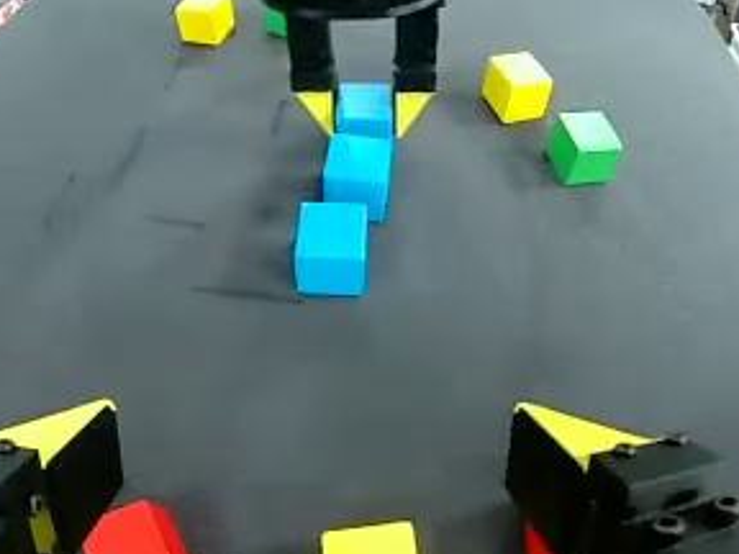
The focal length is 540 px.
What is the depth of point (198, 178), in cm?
29.6
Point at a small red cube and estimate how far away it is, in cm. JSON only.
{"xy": [137, 550], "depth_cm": 15.1}
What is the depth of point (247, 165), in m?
0.301
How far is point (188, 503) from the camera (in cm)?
18.8
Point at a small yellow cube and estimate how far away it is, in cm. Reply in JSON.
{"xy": [203, 16], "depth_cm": 35.9}
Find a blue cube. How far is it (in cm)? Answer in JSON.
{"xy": [329, 252], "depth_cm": 22.6}
